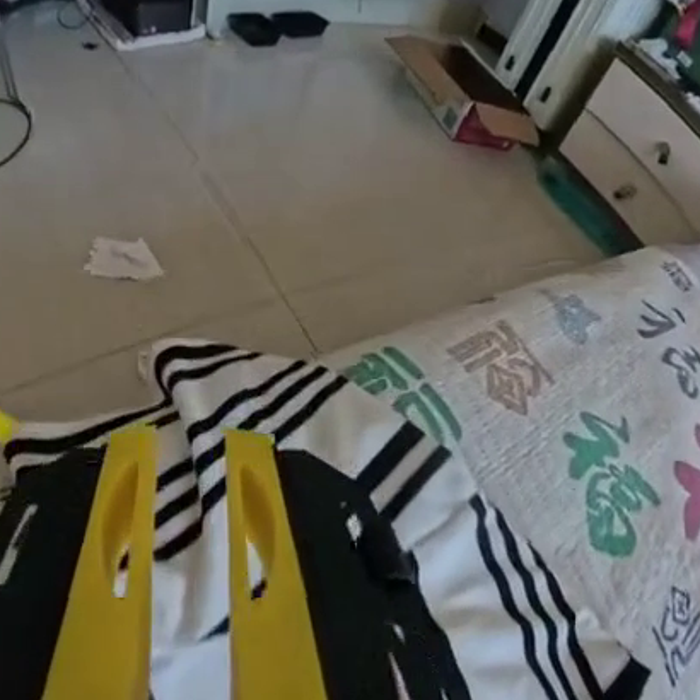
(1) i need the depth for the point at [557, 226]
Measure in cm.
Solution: It's about 158 centimetres away.
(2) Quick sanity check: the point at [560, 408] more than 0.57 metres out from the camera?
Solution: no
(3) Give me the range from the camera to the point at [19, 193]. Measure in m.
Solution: Looks like 0.95 metres.
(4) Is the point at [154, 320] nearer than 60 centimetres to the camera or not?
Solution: no
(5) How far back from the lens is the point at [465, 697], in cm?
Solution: Roughly 24 centimetres.
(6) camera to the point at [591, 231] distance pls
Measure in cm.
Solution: That's 163 centimetres.
